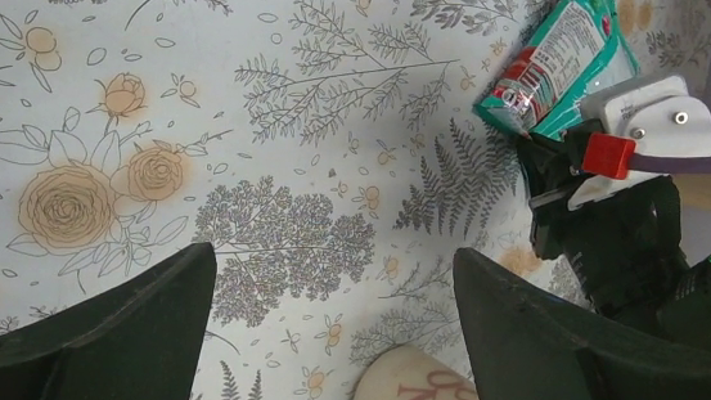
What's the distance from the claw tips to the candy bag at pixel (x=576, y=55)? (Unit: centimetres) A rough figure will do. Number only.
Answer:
33
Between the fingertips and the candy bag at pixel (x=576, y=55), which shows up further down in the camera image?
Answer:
the fingertips
